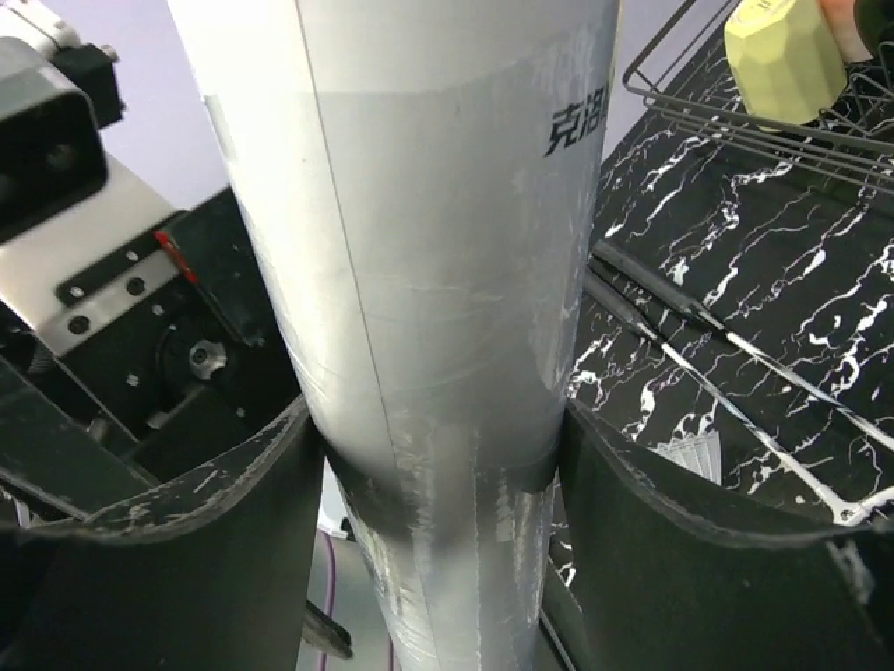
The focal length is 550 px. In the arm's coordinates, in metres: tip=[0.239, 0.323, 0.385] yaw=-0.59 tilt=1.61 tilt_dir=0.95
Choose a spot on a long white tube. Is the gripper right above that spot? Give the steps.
Long white tube: pixel (411, 143)
Where the gripper would land: (849, 659)
Offset right in the picture ≈ 0.059 m (measured parallel to the ground, though from here the point appears left of the landing spot)
Offset up in the picture ≈ -0.025 m (measured parallel to the ground, though from here the point appears above the landing spot)
Picture right, in the arm's axes = (cos(yaw), sin(yaw)) = (cos(-0.59), sin(-0.59)) = (0.831, -0.556)
Picture up, in the arm's axes = (-sin(yaw), cos(yaw)) = (0.556, 0.831)
Move = offset right × picture right + offset up × picture up = 0.059 × (0.831, -0.556) + (-0.025) × (0.556, 0.831) = (0.035, -0.054) m
Target = tip + move = (0.239, 0.323) + (0.035, -0.054) = (0.274, 0.269) m
Length of the move = √(0.035² + (-0.054)²) = 0.064 m
Lined up (within 0.02 m)? 0.064 ≥ 0.02, so no
